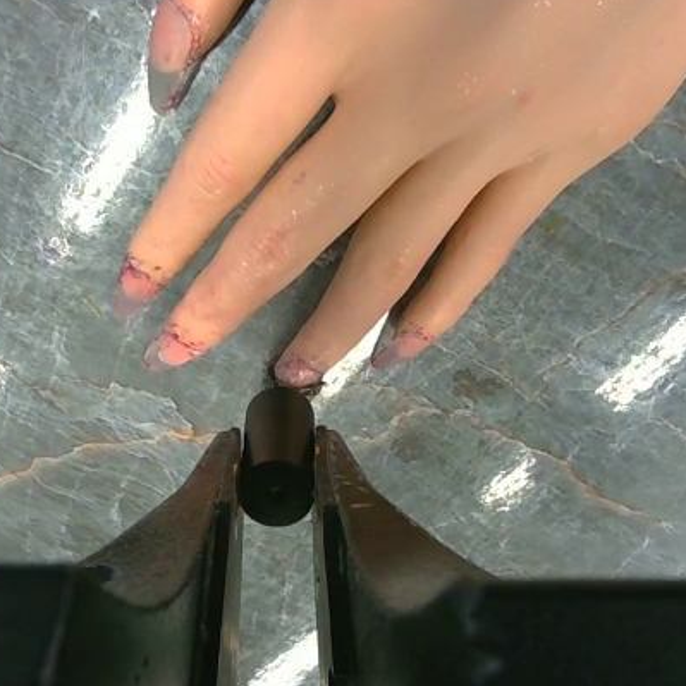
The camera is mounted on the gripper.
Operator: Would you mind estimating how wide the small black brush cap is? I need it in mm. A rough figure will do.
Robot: Best guess: 14mm.
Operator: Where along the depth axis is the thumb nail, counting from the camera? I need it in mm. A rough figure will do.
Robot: 142mm or so.
